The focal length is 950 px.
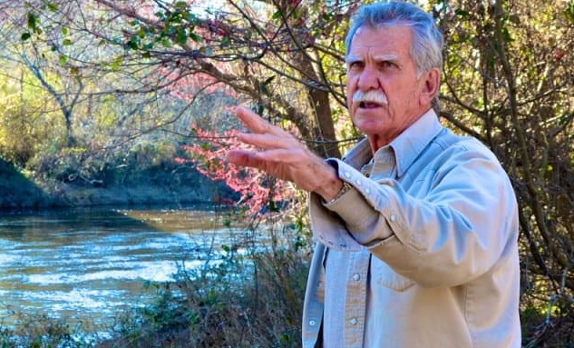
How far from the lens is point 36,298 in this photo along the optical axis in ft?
45.6

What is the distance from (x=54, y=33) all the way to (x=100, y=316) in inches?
200

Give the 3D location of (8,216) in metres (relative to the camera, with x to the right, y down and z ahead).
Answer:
(-9.23, 1.42, 31.07)

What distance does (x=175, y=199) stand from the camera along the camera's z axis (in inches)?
1423

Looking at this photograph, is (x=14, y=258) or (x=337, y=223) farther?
(x=14, y=258)

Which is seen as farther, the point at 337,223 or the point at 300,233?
the point at 300,233

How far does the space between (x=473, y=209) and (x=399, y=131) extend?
0.46 metres

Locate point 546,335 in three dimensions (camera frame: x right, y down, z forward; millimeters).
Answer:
(1911, 1192, 7154)

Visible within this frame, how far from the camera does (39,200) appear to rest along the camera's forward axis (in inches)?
1381

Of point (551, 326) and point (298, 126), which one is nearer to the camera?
point (551, 326)

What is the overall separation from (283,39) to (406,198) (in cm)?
586

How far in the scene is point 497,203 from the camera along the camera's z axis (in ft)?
6.39

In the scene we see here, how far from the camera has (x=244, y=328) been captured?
8.20 meters

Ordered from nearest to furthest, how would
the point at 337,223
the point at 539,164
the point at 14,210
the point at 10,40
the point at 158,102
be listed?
1. the point at 337,223
2. the point at 539,164
3. the point at 10,40
4. the point at 158,102
5. the point at 14,210

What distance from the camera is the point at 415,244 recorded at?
1.71 metres

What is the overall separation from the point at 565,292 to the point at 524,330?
1.37 ft

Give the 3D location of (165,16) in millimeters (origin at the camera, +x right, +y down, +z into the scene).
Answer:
(-954, -1232, 7415)

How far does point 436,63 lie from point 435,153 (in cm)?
24

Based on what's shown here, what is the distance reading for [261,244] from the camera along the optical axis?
9.55m

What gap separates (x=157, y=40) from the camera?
23.0 feet

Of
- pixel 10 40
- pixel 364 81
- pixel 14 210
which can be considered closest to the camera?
pixel 364 81

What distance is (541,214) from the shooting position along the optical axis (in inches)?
268

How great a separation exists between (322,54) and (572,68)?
85.2 inches
